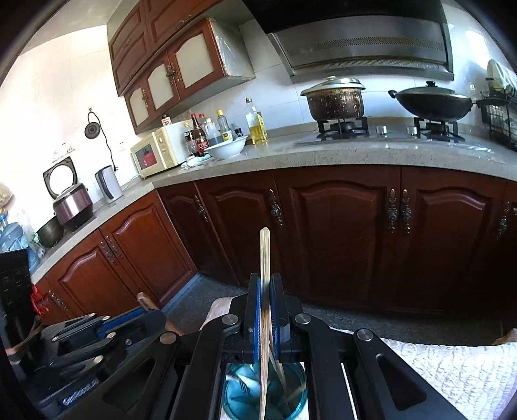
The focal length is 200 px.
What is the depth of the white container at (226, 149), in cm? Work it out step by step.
True size ≈ 14.6 cm
Edges: (210, 155), (245, 143)
Size in the image = sqrt((245 - 210)^2 + (155 - 143)^2) = 37 px
Depth = focal length * true size / size in the image = 200 * 14.6 / 37 = 78.9 cm
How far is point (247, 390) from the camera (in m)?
0.22
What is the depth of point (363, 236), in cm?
58.4
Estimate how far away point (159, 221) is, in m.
1.07
